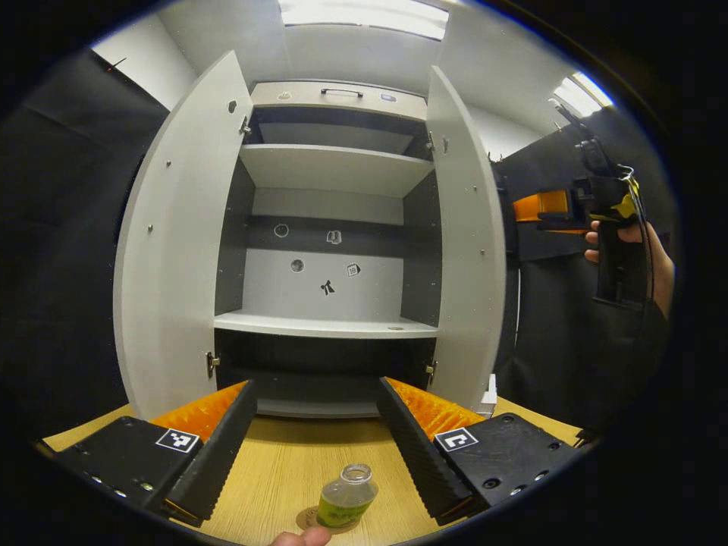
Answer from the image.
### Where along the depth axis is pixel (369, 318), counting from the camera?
Depth: 0.71 meters.

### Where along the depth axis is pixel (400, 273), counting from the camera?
Depth: 0.74 meters.

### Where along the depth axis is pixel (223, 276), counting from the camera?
Depth: 0.45 meters.

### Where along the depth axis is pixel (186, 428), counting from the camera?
Depth: 0.07 meters.

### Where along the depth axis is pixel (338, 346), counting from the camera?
Depth: 0.67 meters.

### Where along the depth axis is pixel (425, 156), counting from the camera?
Depth: 0.55 meters.

